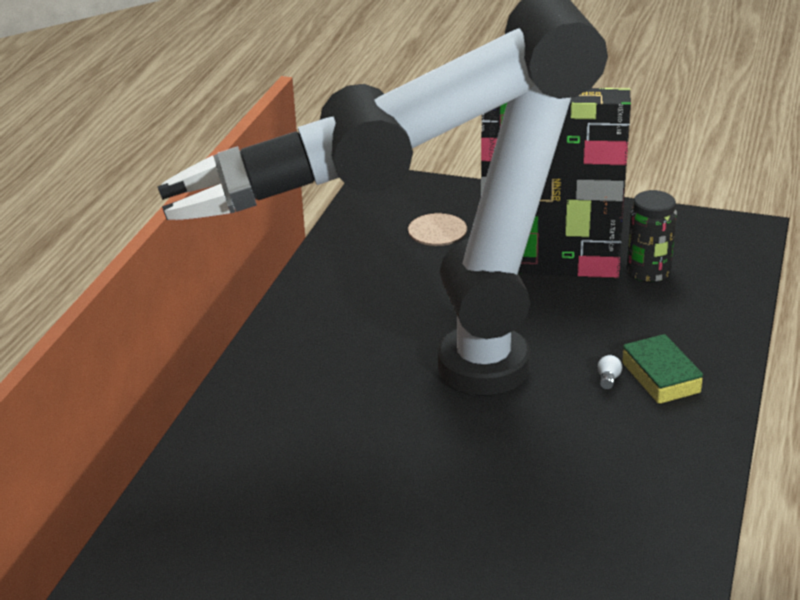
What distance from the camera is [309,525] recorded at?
153.2 centimetres

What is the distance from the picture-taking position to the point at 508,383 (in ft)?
5.622

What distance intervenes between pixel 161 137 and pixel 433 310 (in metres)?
2.011

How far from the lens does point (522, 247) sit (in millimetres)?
1642

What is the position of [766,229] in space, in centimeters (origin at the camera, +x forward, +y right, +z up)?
(203.7, 55.6, 10.7)

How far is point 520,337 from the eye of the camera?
1.764 metres

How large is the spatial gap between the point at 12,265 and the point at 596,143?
1803 millimetres

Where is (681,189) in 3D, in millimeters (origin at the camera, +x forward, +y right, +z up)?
(3381, 708, 278)

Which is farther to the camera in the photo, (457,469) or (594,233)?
(594,233)

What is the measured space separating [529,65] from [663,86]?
98.59 inches

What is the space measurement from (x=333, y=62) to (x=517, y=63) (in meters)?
2.655

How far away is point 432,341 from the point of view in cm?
182.2

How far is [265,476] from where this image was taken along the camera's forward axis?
5.261 ft

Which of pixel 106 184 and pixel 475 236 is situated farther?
pixel 106 184

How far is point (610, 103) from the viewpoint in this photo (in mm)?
1789

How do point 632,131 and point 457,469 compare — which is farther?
point 632,131

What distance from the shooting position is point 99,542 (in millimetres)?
1519
